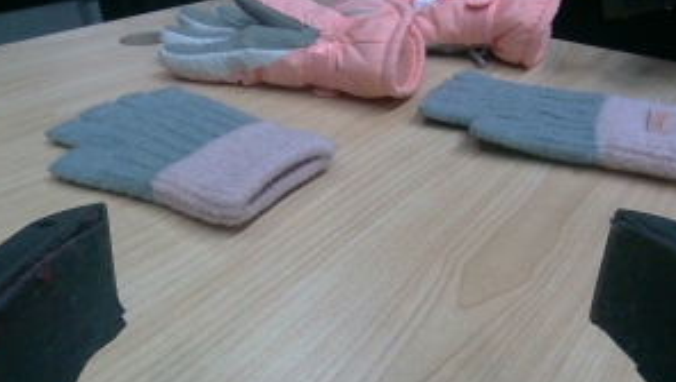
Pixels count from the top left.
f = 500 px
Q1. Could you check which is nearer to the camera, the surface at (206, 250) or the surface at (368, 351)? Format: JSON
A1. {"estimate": "surface at (368, 351)"}

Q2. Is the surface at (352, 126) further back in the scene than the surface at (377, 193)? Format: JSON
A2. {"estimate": true}

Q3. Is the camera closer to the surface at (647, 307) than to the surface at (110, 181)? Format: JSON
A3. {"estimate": true}

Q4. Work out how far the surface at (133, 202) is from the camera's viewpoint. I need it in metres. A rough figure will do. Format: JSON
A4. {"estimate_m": 0.23}

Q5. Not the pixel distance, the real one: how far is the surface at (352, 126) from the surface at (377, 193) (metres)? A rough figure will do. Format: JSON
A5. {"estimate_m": 0.08}

